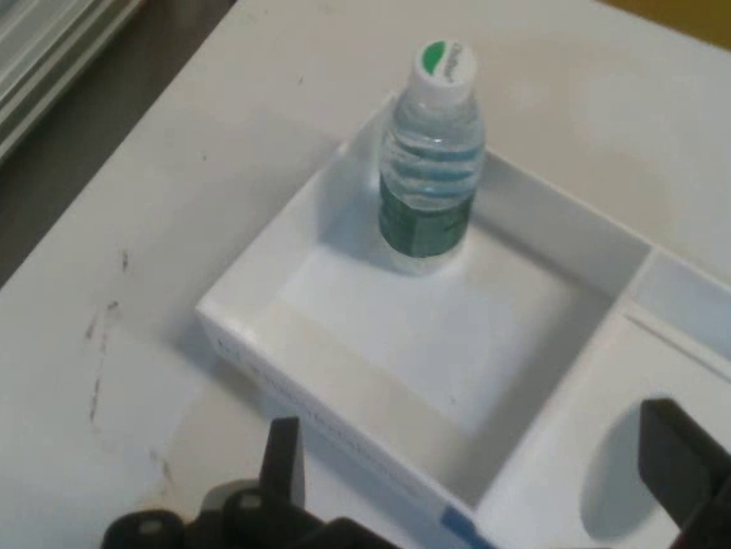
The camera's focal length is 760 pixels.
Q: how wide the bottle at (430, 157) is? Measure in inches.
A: 2.3 inches
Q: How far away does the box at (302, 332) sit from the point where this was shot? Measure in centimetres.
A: 51.9 centimetres
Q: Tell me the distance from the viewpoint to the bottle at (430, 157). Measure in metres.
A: 0.424 metres
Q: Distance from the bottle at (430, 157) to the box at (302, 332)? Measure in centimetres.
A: 15.7 centimetres
